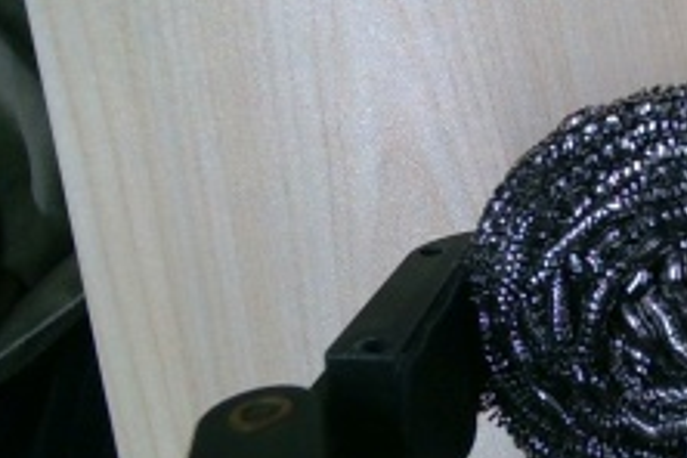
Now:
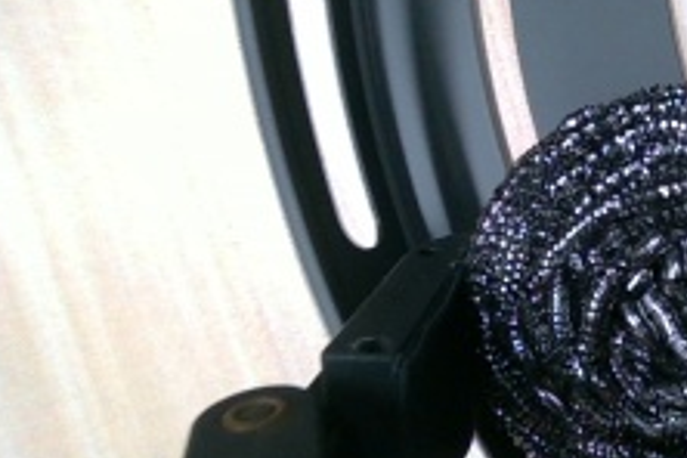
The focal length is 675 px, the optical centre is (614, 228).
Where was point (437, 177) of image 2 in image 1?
out of view
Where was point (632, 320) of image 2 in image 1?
moved
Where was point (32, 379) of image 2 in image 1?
out of view
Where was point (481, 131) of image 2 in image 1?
out of view
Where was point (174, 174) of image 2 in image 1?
out of view
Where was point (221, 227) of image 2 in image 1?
out of view
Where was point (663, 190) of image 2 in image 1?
moved
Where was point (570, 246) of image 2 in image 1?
moved
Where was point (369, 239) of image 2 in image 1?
out of view
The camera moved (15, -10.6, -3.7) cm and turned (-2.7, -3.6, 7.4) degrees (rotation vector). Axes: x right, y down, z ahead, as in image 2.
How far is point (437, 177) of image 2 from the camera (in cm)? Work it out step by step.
In image 1: out of view, so can't triangulate
Depth by eye: about 14.5 cm
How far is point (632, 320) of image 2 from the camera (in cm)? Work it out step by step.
In image 1: it moved, so can't triangulate
Depth by eye: about 7.1 cm
